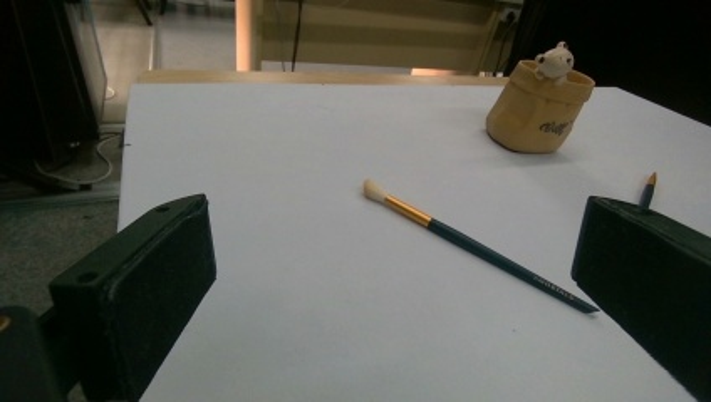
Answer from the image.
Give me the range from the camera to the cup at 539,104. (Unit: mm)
345 mm
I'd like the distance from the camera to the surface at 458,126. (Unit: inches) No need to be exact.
16 in
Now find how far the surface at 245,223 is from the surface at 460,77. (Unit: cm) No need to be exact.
52 cm
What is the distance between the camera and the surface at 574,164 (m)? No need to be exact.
0.38 m
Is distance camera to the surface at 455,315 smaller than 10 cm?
No
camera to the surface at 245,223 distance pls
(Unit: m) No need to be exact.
0.22 m
